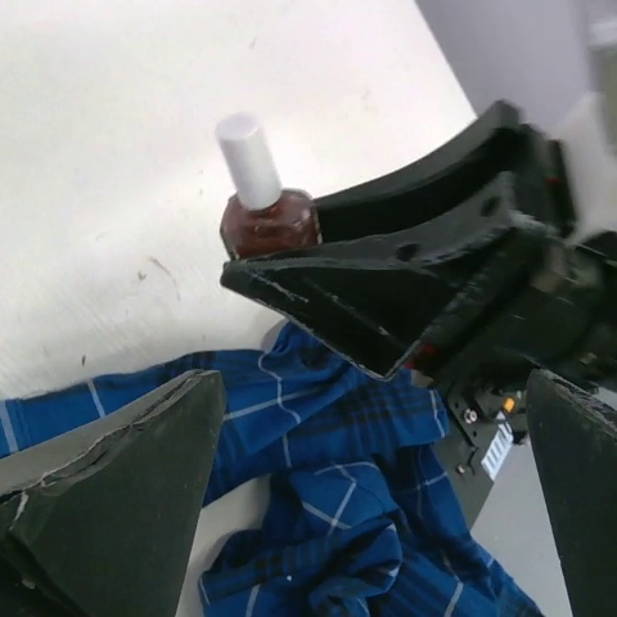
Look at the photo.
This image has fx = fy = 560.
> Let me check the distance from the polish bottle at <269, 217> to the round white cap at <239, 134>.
1.3 inches
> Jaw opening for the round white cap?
0.6 inches
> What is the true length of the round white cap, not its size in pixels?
1.3 inches
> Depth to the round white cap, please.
7.3 inches
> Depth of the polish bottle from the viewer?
8.2 inches
